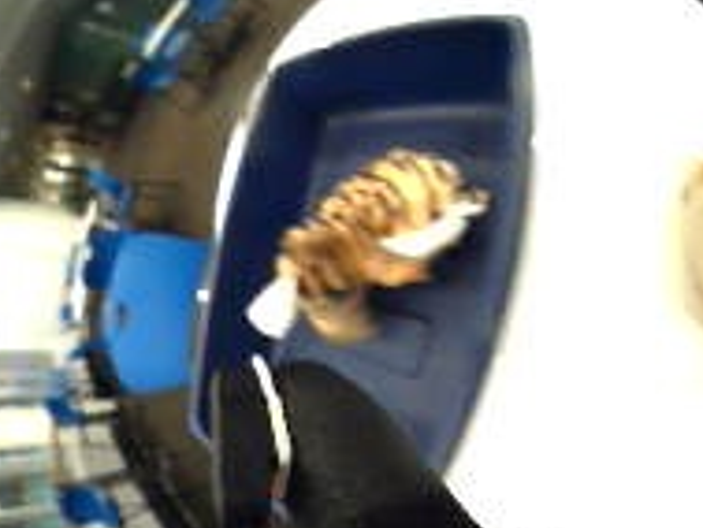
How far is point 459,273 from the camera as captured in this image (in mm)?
244

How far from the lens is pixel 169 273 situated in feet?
2.196

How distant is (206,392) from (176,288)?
51.2 centimetres

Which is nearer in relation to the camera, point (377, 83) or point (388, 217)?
point (388, 217)

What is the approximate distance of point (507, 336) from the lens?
0.220m

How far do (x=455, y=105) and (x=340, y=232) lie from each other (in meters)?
0.194

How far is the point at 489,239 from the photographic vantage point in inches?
9.30

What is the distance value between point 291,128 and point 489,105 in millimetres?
213

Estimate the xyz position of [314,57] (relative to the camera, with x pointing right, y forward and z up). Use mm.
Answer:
(-28, 262, 213)

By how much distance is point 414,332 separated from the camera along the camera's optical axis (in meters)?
0.253

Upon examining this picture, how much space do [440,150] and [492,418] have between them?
0.801 ft

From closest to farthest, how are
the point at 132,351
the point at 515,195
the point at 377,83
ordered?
the point at 515,195 < the point at 377,83 < the point at 132,351

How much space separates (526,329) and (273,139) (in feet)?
1.016

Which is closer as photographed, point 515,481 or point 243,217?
point 515,481

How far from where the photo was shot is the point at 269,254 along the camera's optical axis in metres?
0.312

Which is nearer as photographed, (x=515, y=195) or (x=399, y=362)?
(x=515, y=195)

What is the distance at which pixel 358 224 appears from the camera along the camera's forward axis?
0.199 m

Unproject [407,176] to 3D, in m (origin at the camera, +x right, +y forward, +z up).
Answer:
(0.041, 0.207, 0.063)

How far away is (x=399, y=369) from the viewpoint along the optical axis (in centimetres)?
25.2

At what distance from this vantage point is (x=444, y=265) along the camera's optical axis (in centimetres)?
25.2

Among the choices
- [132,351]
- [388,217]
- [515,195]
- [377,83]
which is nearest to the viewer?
[515,195]

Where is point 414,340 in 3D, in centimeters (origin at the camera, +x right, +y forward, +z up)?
(5.7, 25.2, -6.6)

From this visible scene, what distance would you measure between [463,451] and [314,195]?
0.312m
